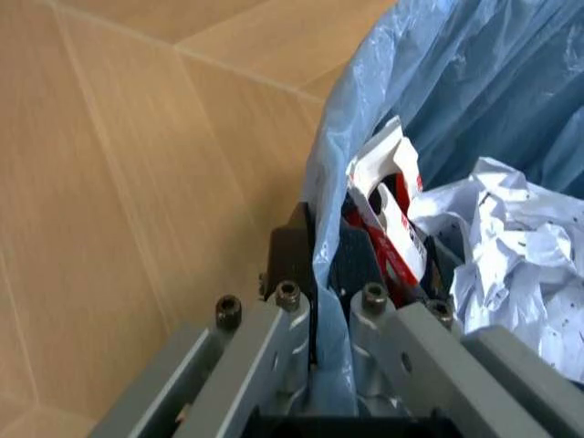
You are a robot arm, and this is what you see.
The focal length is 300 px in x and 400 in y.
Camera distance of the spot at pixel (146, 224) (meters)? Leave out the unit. 0.400
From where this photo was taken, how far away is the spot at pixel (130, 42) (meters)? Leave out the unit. 0.479
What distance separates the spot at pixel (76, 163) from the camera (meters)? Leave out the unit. 0.408
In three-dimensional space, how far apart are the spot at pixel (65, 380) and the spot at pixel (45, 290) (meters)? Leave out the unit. 0.086
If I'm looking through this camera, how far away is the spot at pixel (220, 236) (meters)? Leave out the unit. 0.416
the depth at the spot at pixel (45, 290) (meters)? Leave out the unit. 0.361
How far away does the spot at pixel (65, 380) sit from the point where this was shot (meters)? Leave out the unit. 0.342
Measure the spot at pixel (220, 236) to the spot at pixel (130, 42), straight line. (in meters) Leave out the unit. 0.293
